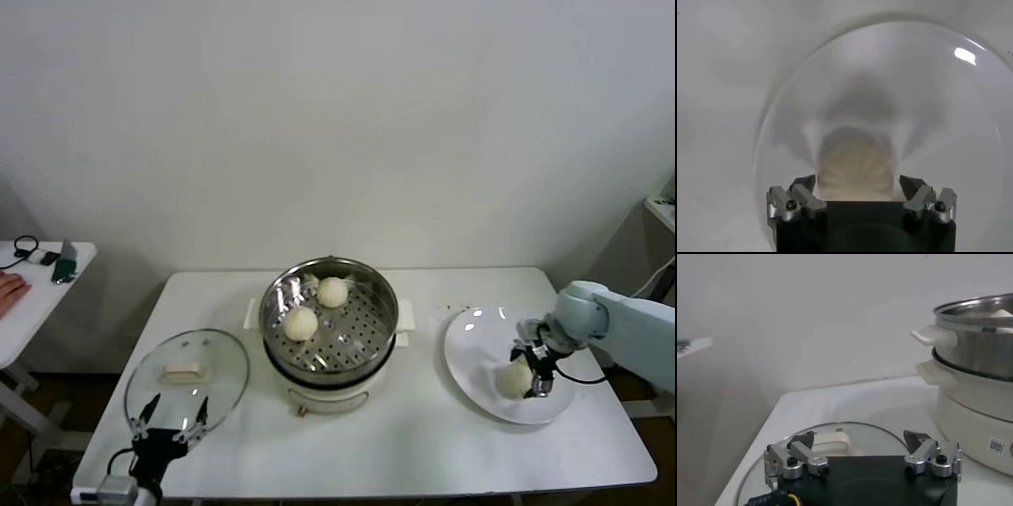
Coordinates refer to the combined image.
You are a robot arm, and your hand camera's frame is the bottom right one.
Prompt: In this picture, how far from the camera is the lid at x=832, y=442?
Response: 33.7 centimetres

Prompt: In this picture, how far from the camera is the steamer at x=1010, y=343?
Response: 24.4 centimetres

Prompt: In this picture, how far from the camera is the point at x=874, y=350?
Response: 67.5 centimetres

Prompt: In this picture, how far from the camera is the point at x=749, y=420?
Response: 78.3 centimetres

